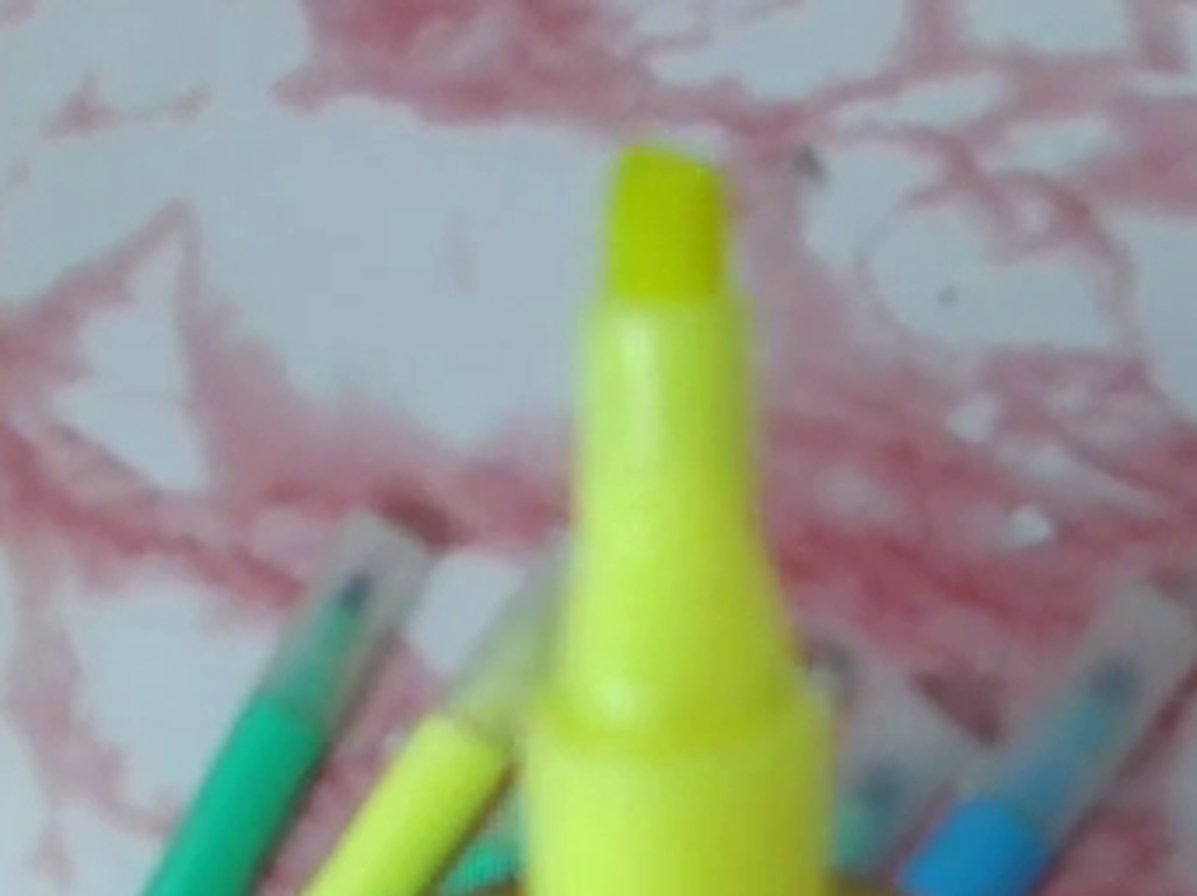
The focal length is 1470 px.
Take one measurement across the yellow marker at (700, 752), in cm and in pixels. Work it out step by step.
True span: about 1.3 cm
Edges: (530, 752), (824, 752)
Span in pixels = 824 - 530 = 294 px
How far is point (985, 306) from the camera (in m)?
0.225
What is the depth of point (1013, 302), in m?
0.223
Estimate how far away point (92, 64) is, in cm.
32.4
